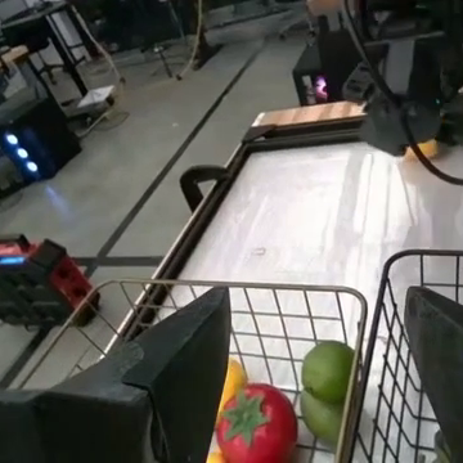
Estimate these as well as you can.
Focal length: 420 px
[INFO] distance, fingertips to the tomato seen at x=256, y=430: 25.6 cm
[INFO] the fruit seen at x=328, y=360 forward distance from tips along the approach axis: 19.5 cm
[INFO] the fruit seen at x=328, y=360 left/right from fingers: Right: 3.0 cm
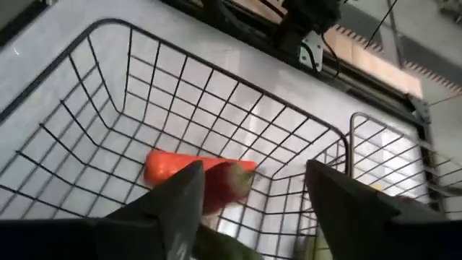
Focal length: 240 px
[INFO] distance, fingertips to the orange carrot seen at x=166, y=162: 18.3 cm
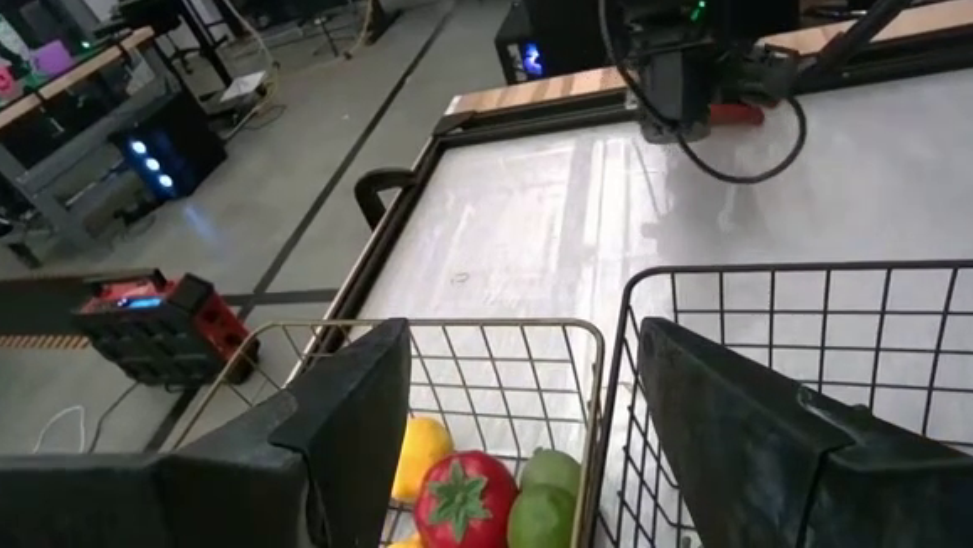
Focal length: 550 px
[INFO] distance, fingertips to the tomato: 26.1 cm
